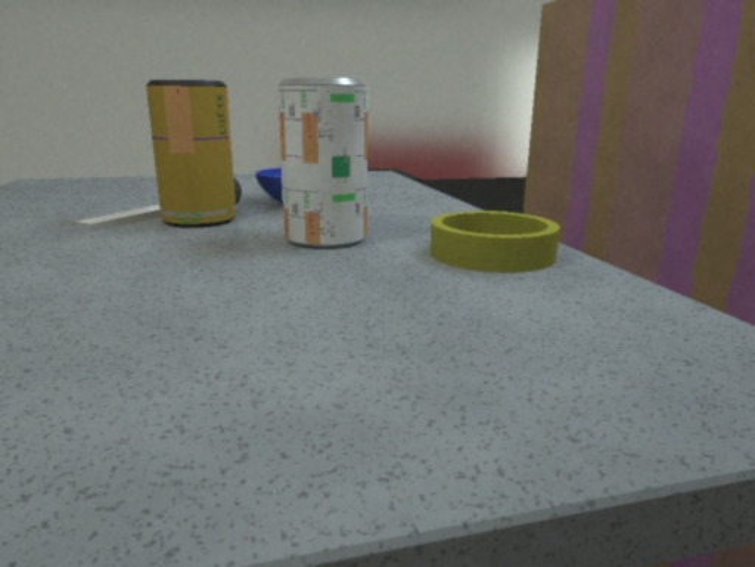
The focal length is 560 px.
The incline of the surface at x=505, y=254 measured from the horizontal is 90 deg.
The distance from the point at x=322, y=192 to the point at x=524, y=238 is 5.8 inches.
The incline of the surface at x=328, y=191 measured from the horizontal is 90 deg.
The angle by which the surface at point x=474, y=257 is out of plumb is 0 deg.
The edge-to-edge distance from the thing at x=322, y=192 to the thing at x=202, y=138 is 2.9 inches.
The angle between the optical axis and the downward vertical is 72 deg.
